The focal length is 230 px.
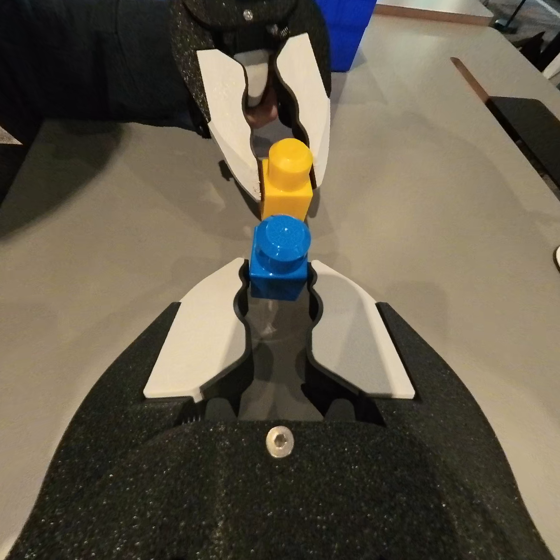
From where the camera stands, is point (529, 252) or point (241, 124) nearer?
point (241, 124)

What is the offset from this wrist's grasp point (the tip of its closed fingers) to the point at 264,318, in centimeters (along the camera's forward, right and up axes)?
(4.2, -1.1, -4.1)

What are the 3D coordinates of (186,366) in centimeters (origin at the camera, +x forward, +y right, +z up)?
(6.8, -2.7, -2.5)

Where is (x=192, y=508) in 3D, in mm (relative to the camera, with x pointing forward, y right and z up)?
(40, -15, -39)

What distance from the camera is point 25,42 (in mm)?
206

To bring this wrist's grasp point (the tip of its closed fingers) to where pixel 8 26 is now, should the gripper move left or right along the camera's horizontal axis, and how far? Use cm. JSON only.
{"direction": "left", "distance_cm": 22.7}

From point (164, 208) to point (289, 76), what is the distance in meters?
0.147

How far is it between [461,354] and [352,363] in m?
0.176

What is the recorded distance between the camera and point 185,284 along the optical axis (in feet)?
0.621

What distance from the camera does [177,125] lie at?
0.271 metres

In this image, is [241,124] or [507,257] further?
[507,257]

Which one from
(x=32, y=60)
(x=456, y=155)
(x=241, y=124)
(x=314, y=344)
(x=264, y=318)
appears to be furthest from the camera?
(x=456, y=155)

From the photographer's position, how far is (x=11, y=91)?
0.225 m

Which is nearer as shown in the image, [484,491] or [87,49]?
[484,491]

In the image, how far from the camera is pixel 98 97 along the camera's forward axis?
0.805 ft

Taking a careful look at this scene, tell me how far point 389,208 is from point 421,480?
9.89 inches

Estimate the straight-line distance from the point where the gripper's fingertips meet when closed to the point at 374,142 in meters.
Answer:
0.252

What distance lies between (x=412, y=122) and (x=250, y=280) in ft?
1.151

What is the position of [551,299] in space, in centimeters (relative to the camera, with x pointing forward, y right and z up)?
(22.0, 25.4, -1.8)

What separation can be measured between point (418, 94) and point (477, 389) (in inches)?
16.06

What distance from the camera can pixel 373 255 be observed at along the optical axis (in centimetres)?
22.1

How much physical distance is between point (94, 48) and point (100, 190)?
13.2cm

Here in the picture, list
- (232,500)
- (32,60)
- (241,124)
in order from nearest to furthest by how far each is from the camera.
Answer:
(232,500), (241,124), (32,60)

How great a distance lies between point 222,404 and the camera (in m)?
0.058

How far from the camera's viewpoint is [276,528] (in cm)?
3.8

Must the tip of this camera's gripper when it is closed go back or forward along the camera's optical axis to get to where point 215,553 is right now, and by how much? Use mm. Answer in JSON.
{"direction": "back", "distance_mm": 107}

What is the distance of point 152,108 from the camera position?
0.854 feet
